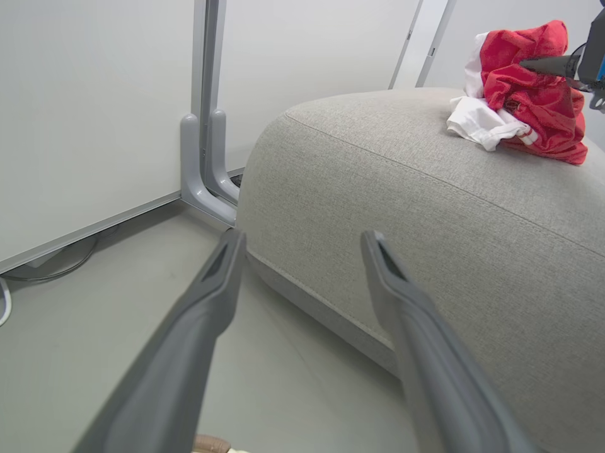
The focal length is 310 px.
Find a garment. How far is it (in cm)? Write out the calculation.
Pixel: (536, 106)
Opposite edges: (466, 76), (581, 95)
Apparent span = sqrt((581 - 466)**2 + (95 - 76)**2) = 117 px
True span ~ 13.8 cm
Depth = focal length * true span / apparent span = 310 * 13.8 / 117 = 36.6 cm
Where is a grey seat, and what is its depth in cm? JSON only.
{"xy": [550, 260], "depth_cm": 27.6}
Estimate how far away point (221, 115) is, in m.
0.660
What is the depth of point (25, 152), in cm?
38.6
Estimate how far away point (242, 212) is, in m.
0.486
